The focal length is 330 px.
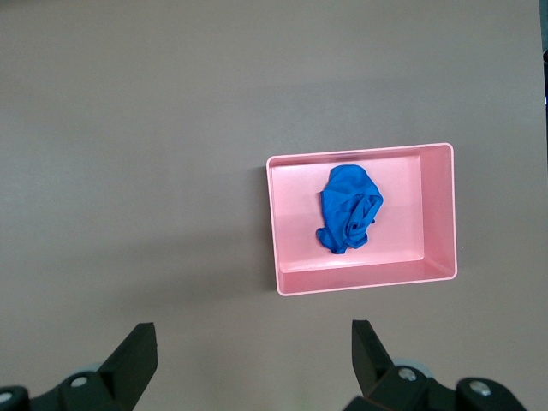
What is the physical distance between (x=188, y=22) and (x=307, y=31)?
225mm

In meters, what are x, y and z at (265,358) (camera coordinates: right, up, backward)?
(-0.021, -0.315, -0.685)

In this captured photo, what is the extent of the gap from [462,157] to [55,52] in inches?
32.02

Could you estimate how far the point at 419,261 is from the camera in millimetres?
669

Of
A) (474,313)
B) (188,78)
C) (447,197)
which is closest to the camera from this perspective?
(447,197)

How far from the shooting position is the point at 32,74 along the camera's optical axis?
616mm

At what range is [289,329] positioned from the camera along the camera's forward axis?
682mm

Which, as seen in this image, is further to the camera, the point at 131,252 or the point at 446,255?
the point at 131,252

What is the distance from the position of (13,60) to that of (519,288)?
110.1 cm

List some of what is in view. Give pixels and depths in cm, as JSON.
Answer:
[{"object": "bin", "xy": [437, 214], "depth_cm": 62.2}]

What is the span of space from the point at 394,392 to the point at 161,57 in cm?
67.3

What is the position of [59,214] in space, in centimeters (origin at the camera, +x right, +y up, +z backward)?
(-42.3, -1.5, -64.1)

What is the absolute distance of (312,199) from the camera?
0.658 metres

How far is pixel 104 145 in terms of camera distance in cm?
63.3

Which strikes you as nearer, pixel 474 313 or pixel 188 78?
pixel 188 78

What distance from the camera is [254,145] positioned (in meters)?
0.645

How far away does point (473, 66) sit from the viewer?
64.7cm

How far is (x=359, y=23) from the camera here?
2.071 feet
